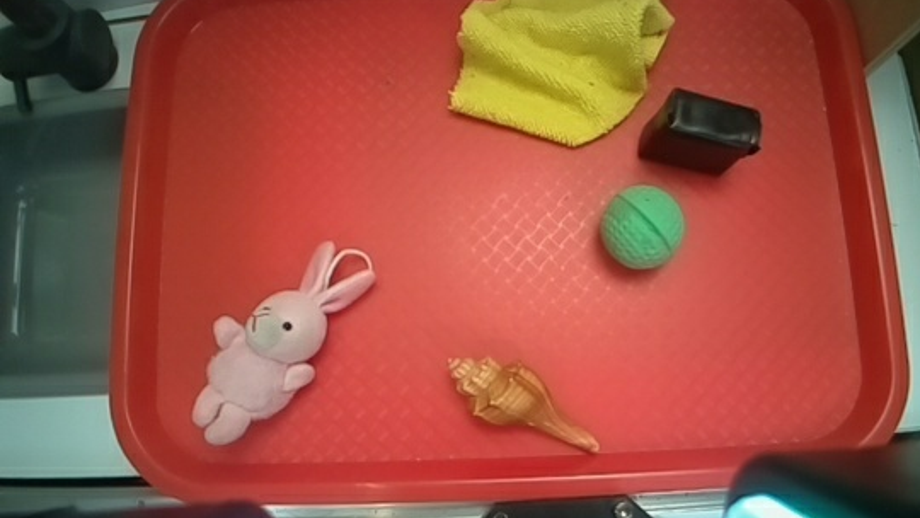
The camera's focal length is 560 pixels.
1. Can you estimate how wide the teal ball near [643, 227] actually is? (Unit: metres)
roughly 0.040 metres
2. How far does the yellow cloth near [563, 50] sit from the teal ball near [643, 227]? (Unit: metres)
Close to 0.114 metres.
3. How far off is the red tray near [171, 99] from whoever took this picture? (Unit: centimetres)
Around 30.2 centimetres.
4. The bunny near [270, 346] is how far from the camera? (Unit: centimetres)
The bunny near [270, 346] sits about 26.3 centimetres away.
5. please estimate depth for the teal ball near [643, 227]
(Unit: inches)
Looks like 10.7 inches.
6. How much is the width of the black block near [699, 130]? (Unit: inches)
About 1.6 inches.
